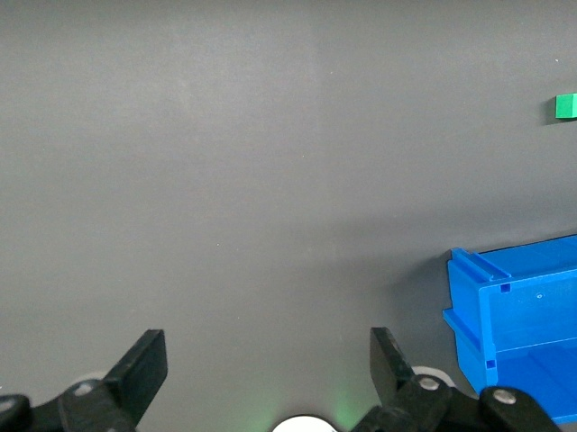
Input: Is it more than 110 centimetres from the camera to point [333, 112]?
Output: Nope.
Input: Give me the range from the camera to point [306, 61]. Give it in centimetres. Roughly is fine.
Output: Close to 54 centimetres.
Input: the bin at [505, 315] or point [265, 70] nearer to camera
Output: That's point [265, 70].
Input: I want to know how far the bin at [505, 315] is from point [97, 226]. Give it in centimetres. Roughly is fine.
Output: About 75 centimetres.
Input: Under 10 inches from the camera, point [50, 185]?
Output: Nope.
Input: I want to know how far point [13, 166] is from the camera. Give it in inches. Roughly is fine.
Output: Approximately 23 inches.
